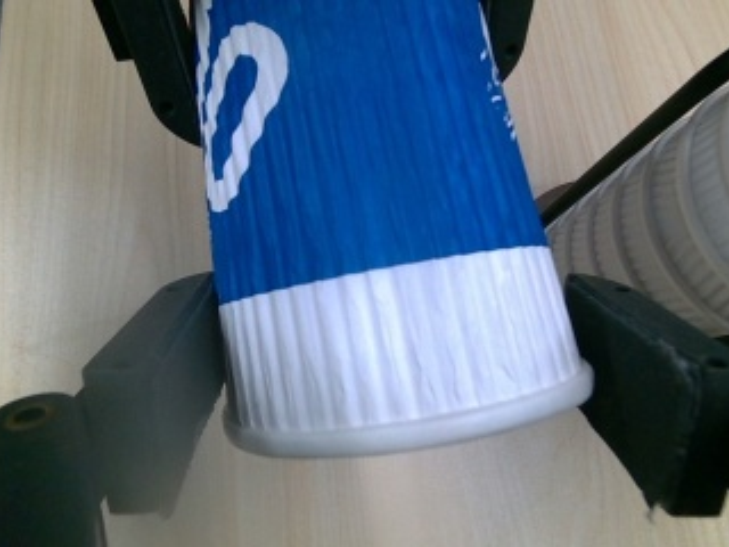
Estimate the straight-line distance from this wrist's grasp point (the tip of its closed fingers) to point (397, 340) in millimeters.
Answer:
49

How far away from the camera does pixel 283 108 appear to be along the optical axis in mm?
83

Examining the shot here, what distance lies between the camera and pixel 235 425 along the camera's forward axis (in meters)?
0.075

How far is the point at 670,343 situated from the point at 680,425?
1.1 cm

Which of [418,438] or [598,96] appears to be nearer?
[418,438]

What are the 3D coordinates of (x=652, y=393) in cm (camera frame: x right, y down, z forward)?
(4.1, 1.7, 7.1)

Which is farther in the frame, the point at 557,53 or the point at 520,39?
the point at 557,53

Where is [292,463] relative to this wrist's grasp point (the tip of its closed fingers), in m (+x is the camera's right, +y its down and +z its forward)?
(-0.034, 0.071, 0.087)

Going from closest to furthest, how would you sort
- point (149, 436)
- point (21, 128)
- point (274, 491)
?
point (149, 436)
point (274, 491)
point (21, 128)

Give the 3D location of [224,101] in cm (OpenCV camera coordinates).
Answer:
(-2.5, -3.1, 8.8)

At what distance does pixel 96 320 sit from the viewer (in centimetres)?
20.4

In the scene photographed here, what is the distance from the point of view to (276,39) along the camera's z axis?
0.085 m

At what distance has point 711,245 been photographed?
12.7 centimetres

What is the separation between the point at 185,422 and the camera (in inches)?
2.89

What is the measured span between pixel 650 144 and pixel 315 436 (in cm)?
14.1

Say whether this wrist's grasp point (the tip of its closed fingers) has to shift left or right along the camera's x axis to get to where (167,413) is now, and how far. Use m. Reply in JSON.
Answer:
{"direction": "left", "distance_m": 0.032}

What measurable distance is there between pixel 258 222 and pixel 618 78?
10.45 inches

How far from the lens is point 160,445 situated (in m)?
0.067

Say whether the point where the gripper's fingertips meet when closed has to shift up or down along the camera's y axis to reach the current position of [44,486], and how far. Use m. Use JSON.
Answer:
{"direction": "down", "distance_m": 0.017}

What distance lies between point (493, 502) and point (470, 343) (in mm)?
168

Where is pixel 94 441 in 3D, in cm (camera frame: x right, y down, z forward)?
(-3.7, 2.3, 6.5)

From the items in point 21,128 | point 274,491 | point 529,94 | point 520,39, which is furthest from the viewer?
point 529,94

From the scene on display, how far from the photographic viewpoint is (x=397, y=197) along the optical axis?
0.066 metres

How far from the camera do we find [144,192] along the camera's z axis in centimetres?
22.3

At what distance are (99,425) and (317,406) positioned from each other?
0.030 m

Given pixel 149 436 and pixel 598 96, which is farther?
pixel 598 96

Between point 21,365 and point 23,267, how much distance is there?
42 mm
